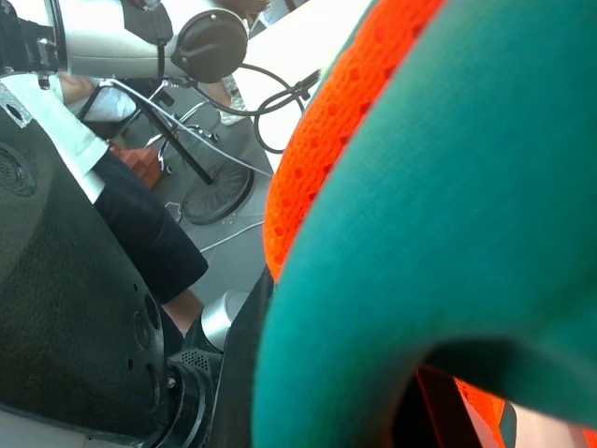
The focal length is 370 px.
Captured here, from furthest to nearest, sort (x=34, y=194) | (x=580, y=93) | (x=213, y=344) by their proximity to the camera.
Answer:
(x=213, y=344) > (x=34, y=194) > (x=580, y=93)

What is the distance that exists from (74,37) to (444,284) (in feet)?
1.11

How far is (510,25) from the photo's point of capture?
0.04m

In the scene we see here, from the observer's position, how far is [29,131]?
0.609 feet

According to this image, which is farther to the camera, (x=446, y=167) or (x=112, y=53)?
(x=112, y=53)

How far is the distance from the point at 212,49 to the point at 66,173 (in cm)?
19.0

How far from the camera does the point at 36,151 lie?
184 mm

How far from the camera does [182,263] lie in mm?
748

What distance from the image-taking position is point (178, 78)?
34.3 cm

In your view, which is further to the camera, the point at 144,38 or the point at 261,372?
the point at 144,38

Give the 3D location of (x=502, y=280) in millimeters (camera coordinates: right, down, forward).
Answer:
(27, 7, 48)

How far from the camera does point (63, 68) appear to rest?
293 mm

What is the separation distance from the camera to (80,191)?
8.41 inches

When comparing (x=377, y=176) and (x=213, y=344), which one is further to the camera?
(x=213, y=344)

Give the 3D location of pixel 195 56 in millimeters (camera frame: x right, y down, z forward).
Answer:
(-94, -151, 328)

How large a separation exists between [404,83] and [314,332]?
1.39 inches

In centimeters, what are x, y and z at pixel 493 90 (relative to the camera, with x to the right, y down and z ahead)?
(2.3, -1.6, 4.3)

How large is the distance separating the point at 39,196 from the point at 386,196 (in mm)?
182

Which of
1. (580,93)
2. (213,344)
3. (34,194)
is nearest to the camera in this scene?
(580,93)

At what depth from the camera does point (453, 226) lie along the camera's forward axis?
0.154 ft

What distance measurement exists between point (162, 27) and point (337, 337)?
33.8 centimetres

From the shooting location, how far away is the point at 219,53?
33.7cm
